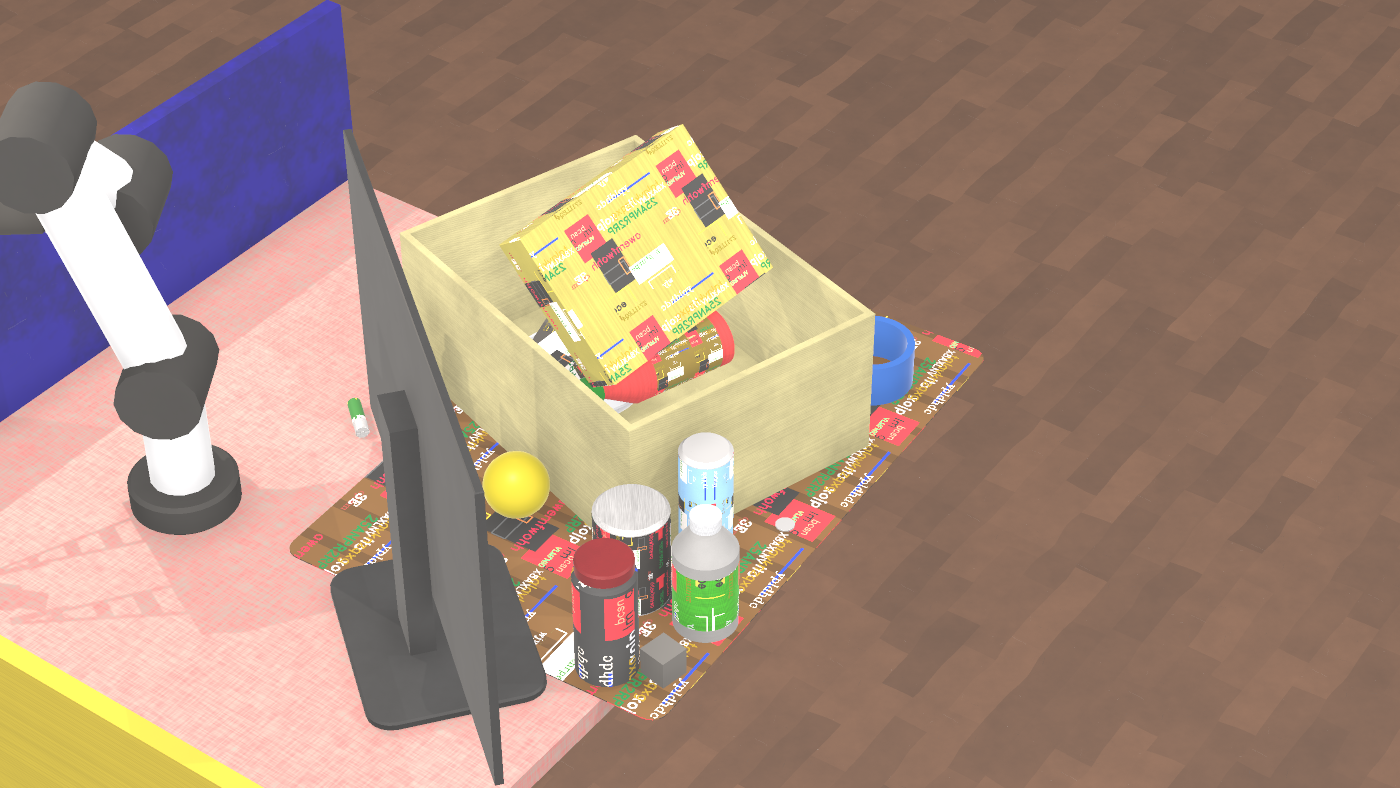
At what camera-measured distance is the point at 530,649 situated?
252.7 centimetres

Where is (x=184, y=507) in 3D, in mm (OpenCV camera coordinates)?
(-505, 111, 2647)

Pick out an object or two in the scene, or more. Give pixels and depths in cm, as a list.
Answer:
- box [636, 256]: 266.1 cm
- battery [358, 417]: 278.7 cm

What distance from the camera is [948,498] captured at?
143.43 inches

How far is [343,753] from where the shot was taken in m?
2.439

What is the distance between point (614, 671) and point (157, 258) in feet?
2.551

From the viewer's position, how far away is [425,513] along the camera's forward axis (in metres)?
2.428

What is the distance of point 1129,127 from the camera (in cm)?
434.6

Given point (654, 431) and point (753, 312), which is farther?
point (753, 312)

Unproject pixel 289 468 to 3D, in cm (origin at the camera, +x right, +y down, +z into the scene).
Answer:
(-41.7, 7.6, 274.6)

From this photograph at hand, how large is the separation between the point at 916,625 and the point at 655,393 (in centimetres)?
83.2

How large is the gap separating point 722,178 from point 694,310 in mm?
1572

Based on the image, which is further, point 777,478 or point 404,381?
point 777,478

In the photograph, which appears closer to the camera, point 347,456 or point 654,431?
point 654,431

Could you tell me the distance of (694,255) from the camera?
268.6cm

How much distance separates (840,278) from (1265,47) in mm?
984

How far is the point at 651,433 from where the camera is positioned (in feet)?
8.352

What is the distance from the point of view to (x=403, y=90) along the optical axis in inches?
174.53
